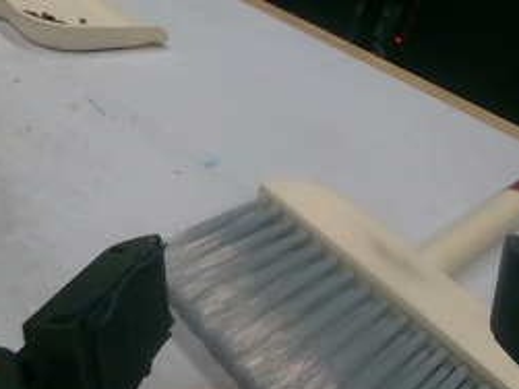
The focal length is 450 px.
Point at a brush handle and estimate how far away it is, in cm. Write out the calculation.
Pixel: (491, 222)
Endpoints: (474, 212), (495, 242)
Size in the image = √((495 - 474)² + (242 - 212)²) = 37 px
Real size ≈ 2.0 cm
Distance = focal length · real size / size in the image = 450 · 2.0 / 37 = 24.3 cm
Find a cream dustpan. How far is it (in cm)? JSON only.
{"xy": [81, 36], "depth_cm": 32.3}
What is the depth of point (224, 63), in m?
0.38
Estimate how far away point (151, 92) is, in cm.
31.1
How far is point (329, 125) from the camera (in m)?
0.34
